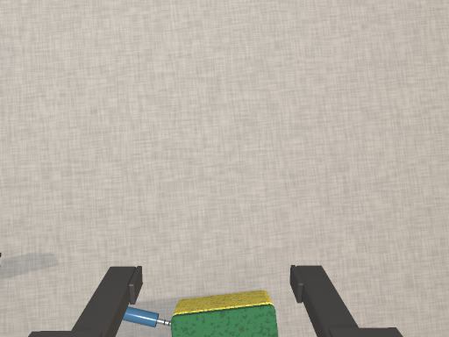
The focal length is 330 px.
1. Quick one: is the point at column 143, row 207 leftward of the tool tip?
Yes.
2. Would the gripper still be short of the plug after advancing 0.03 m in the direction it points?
Yes.
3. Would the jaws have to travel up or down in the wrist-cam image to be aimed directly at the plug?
down
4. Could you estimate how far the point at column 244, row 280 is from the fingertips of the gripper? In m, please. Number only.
0.103
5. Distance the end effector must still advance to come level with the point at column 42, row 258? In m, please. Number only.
0.091
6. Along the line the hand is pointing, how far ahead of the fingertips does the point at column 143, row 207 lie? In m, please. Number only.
0.102
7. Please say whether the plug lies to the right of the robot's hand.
No.
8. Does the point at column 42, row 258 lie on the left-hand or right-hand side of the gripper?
left
